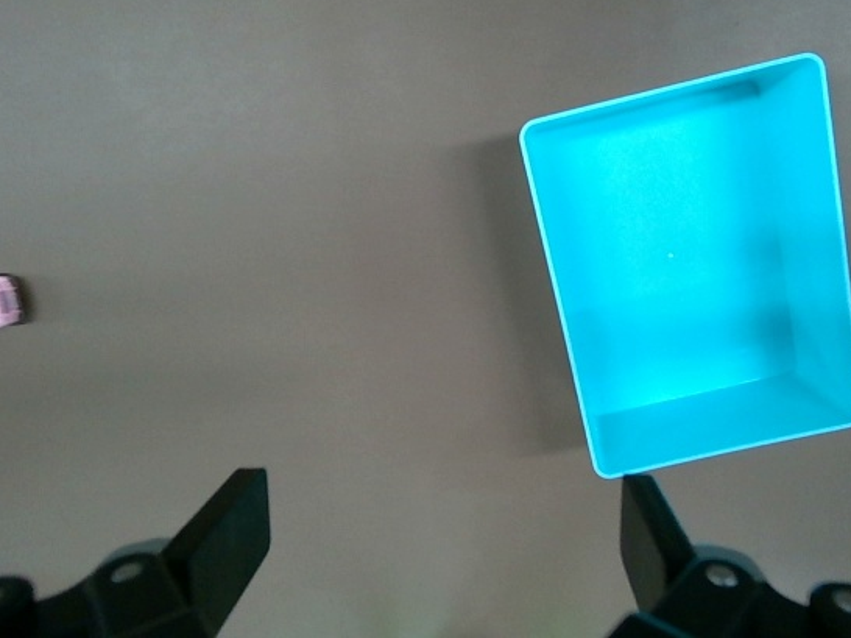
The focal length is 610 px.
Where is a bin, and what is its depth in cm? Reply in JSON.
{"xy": [689, 265], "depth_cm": 59.1}
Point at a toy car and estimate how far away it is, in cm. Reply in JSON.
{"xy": [5, 301], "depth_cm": 60.2}
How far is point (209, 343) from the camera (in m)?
0.620
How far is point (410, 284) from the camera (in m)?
0.603
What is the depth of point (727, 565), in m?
0.106
